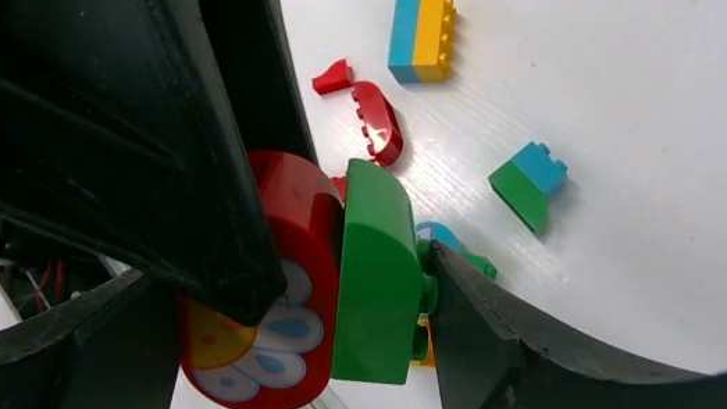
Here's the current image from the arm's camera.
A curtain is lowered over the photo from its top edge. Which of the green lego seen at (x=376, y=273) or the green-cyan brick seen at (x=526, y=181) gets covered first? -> the green-cyan brick
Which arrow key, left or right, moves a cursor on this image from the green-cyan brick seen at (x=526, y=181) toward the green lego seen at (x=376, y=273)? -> left
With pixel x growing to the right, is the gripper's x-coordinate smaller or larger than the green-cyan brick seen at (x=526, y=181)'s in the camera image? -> smaller
